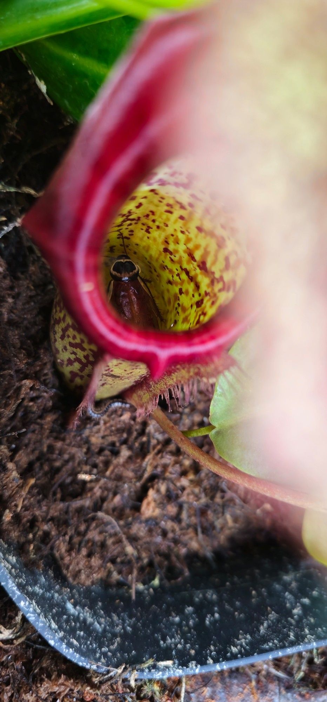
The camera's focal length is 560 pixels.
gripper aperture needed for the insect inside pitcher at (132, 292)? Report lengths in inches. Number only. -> 0.5
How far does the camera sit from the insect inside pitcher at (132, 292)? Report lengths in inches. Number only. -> 7.2
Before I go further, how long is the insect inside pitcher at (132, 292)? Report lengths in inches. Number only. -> 1.3
